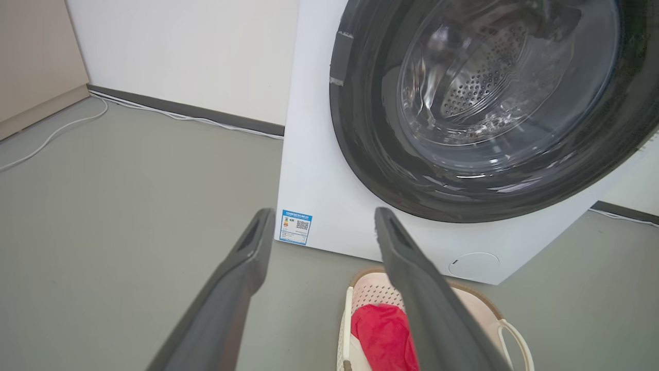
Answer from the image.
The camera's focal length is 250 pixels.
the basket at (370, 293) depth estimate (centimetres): 52.4
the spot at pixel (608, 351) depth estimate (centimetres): 61.8
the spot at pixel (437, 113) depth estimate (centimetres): 42.8
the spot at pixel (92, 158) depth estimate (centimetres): 72.7
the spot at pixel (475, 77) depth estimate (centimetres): 39.4
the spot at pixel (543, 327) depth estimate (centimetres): 63.2
